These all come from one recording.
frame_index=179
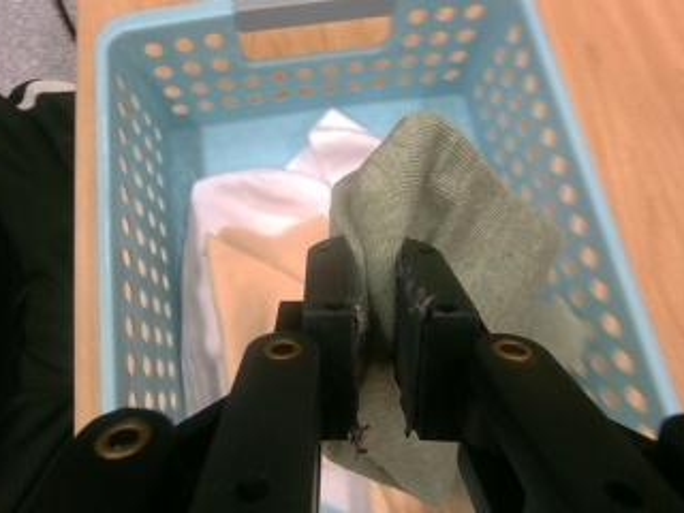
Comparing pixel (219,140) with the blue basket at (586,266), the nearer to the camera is the blue basket at (586,266).
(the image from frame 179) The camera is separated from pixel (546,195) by 231 mm.
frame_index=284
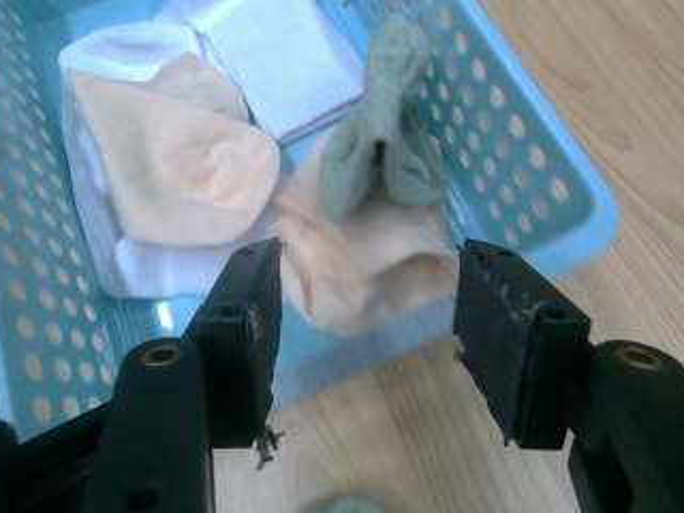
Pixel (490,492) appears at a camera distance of 206 mm.
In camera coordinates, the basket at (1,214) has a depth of 175 mm.
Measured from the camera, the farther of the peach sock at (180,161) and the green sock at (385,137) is the peach sock.
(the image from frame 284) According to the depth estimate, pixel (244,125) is 244 mm from the camera.
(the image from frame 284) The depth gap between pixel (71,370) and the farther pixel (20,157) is 29 mm.
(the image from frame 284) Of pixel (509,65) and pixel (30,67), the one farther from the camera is pixel (30,67).
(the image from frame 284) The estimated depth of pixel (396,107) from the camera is 177 mm.
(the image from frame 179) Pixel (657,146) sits 305 mm from the camera.
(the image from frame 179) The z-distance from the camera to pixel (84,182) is 267 mm.
